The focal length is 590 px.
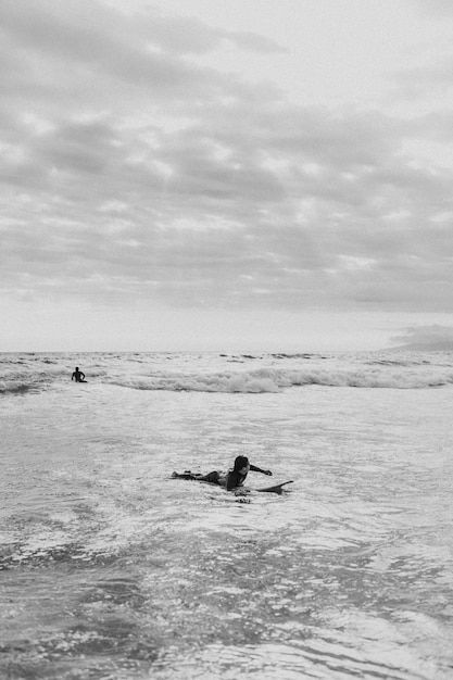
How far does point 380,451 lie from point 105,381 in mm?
27601

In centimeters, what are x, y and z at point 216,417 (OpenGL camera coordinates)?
(-36, -290, -2220)

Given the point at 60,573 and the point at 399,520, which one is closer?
the point at 60,573

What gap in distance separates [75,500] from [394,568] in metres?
5.40

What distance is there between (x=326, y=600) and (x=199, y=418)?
16.1 metres

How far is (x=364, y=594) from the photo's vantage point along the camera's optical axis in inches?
229

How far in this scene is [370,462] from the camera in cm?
1313

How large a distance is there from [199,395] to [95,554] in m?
26.0

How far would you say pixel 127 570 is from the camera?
642 centimetres

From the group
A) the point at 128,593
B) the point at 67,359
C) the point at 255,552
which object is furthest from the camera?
the point at 67,359

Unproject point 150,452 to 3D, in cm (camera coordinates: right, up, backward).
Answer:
(-186, -276, -1458)

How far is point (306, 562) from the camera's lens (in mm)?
6746

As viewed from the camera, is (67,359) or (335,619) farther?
(67,359)

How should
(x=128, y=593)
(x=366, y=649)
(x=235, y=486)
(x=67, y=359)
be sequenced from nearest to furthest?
1. (x=366, y=649)
2. (x=128, y=593)
3. (x=235, y=486)
4. (x=67, y=359)

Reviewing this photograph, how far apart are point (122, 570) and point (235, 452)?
27.6 ft

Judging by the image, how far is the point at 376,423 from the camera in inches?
796

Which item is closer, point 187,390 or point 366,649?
point 366,649

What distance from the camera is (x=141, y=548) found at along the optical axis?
725 centimetres

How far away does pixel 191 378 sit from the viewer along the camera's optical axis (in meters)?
40.5

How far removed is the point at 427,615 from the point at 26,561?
14.1 ft

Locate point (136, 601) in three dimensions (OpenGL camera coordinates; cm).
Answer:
(-85, -245, -558)

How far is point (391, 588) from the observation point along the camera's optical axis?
5.98m

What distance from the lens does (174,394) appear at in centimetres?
3341
